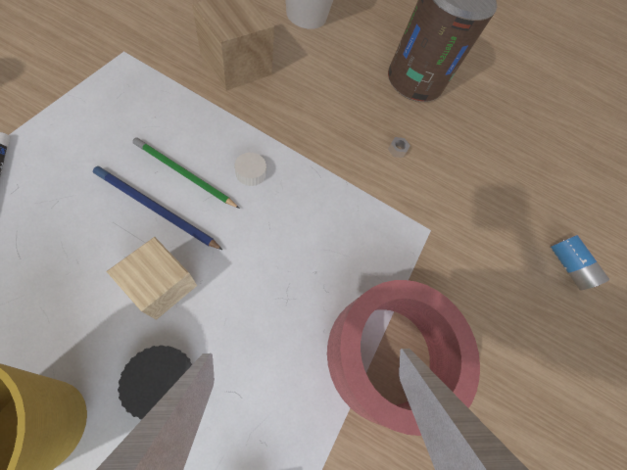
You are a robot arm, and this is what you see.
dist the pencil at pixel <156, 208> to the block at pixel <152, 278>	8.1 centimetres.
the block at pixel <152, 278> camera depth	23.4 centimetres.
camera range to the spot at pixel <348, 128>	37.0 centimetres.
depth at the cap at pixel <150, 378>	23.0 centimetres.
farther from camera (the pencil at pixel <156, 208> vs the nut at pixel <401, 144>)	The nut.
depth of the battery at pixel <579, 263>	32.2 centimetres.
